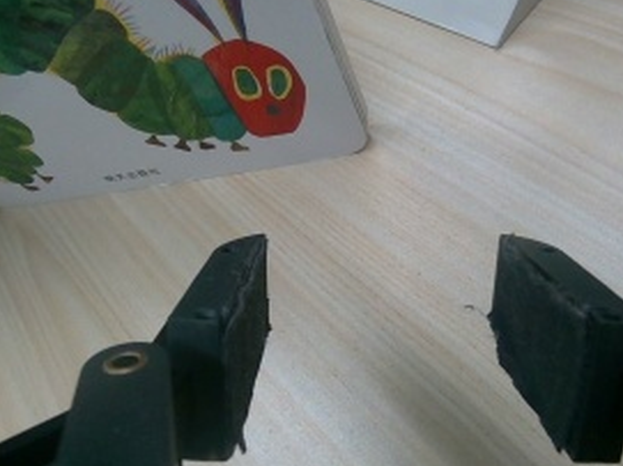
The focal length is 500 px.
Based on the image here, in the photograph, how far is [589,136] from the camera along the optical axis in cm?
15.9

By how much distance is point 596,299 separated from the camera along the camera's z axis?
0.228ft

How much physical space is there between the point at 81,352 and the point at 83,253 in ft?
0.140

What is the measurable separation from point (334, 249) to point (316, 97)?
0.051 metres

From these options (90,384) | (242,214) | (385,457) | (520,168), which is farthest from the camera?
(242,214)

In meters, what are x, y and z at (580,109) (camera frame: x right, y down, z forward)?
(0.091, -0.042, 0.164)

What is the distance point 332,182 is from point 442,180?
4.0cm

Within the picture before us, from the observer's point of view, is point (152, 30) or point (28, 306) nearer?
point (152, 30)

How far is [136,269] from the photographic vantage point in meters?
0.198

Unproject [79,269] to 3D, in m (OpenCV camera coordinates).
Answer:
(-0.094, 0.015, 0.207)

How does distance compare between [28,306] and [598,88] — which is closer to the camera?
[598,88]

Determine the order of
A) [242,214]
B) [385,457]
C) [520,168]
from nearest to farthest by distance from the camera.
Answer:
[385,457] → [520,168] → [242,214]

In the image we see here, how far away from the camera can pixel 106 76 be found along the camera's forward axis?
16.2cm

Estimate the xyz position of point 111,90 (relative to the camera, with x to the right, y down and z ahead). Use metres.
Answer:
(-0.065, -0.047, 0.167)

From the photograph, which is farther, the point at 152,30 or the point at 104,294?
the point at 104,294

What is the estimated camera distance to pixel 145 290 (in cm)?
19.2

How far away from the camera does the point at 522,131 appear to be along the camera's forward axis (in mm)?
168

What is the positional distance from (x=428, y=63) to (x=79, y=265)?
0.162m

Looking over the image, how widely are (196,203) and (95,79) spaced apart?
0.059 meters

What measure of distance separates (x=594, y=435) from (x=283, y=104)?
132 millimetres

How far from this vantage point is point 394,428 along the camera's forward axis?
0.143 metres

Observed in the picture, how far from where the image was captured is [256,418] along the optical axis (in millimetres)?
157

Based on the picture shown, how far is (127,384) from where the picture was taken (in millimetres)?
60
